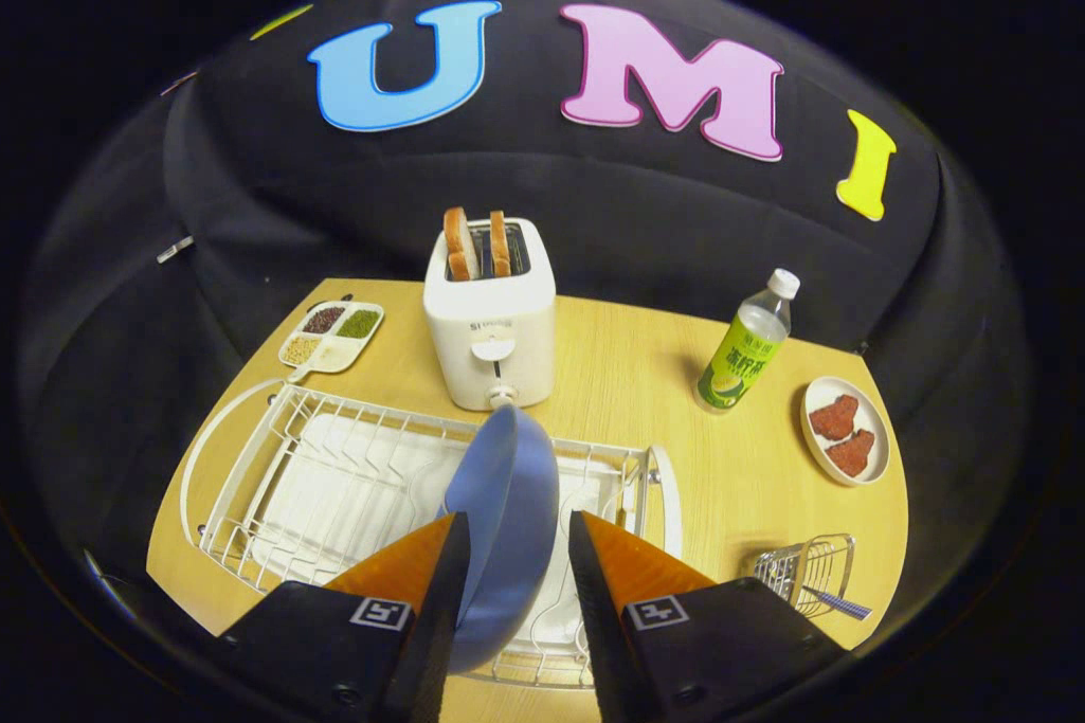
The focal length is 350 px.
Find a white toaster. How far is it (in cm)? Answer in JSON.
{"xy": [491, 312], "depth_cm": 27.5}
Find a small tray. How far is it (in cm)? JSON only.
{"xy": [336, 349], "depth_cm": 43.2}
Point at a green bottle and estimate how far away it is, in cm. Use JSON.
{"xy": [759, 328], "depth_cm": 28.3}
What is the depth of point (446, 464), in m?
0.331
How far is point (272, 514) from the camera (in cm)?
26.7
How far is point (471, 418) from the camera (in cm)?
38.0
